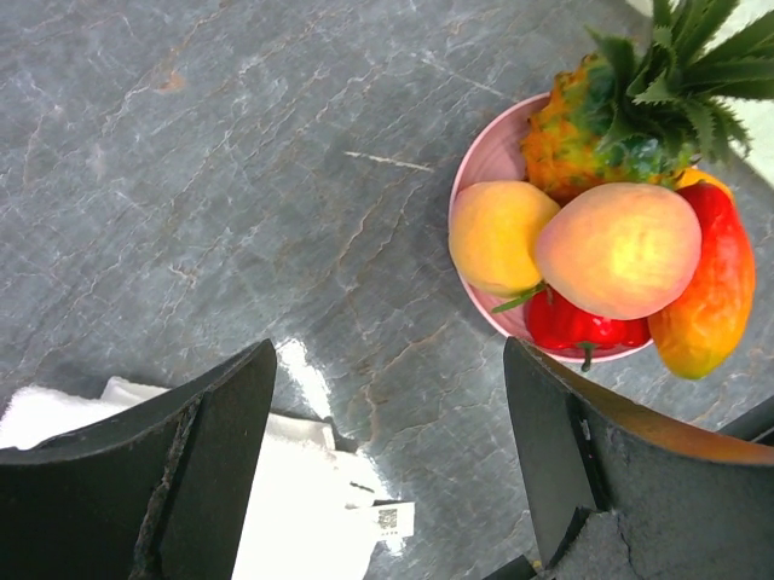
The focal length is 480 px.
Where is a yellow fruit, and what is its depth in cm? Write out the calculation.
Position in the image: (498, 216)
Edge pixels: (485, 290), (513, 181)
Size in the image = √((513 - 485)² + (290 - 181)²) = 113 px
Actual size ≈ 7.0 cm
Distance from the camera = focal length × actual size / size in the image = 480 × 7.0 / 113 = 29.7 cm
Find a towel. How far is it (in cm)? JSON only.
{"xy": [310, 526], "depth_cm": 29.4}
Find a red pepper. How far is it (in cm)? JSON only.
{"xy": [558, 325], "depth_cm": 30.9}
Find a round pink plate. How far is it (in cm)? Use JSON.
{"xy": [492, 160], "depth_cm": 35.5}
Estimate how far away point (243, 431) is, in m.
0.116
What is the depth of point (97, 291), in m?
0.335
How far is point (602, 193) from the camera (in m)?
0.240
